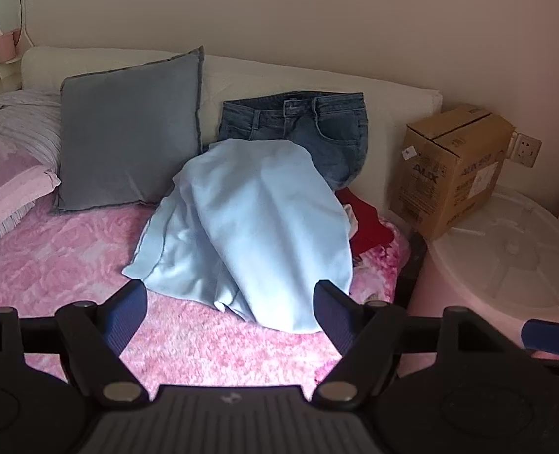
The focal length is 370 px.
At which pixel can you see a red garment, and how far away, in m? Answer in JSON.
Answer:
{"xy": [368, 222], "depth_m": 0.769}

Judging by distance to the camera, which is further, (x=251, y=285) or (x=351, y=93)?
(x=351, y=93)

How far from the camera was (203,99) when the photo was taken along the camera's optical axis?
0.868 m

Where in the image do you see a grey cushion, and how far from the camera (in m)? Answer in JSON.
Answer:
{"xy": [129, 139], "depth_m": 0.807}

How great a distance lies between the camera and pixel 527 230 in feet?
2.697

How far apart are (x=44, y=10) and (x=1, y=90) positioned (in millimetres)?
423

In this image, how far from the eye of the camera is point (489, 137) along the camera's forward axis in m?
0.698

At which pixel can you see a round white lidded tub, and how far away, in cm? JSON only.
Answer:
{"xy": [504, 261], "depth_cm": 73.9}

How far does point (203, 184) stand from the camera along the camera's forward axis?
0.686 metres

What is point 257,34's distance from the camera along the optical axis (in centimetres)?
92.9

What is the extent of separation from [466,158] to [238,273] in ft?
1.586

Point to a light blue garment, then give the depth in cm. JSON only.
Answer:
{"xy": [257, 227], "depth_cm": 63.3}

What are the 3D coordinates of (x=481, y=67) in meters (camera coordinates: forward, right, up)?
(0.771, 0.528, 0.385)

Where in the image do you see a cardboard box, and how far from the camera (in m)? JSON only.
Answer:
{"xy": [455, 168], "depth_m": 0.640}

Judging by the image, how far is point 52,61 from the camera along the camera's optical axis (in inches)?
41.06

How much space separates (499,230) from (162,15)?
114.7 centimetres

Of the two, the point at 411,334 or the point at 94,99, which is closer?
the point at 411,334

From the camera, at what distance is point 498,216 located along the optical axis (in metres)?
0.856

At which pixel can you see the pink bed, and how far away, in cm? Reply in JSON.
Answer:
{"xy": [50, 271], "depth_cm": 70.2}

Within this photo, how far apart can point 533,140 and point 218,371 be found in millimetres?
959

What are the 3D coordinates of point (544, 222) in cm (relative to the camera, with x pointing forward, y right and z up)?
(84.6, 75.9, -0.4)

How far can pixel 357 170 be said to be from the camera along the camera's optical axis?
0.717 metres

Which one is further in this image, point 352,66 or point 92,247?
point 352,66
